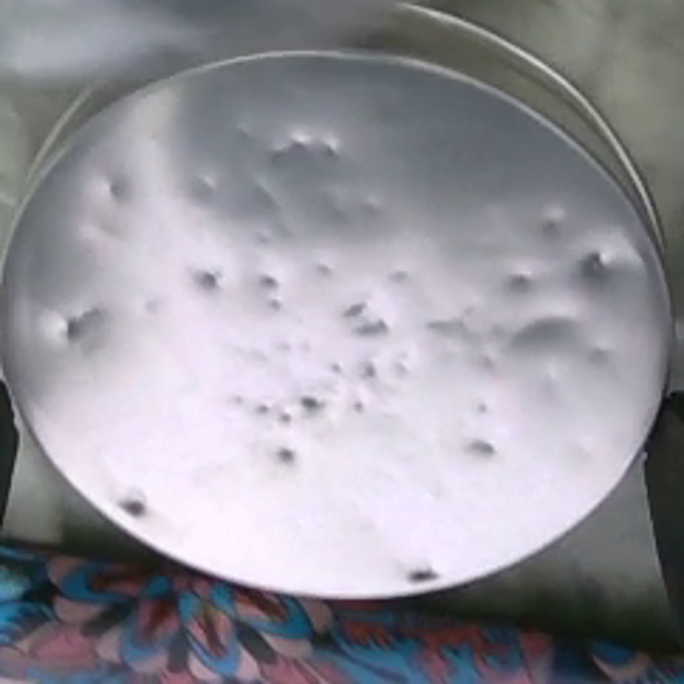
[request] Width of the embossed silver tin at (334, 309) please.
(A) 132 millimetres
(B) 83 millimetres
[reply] (B) 83 millimetres
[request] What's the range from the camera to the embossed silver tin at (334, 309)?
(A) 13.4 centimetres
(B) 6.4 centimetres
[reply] (A) 13.4 centimetres
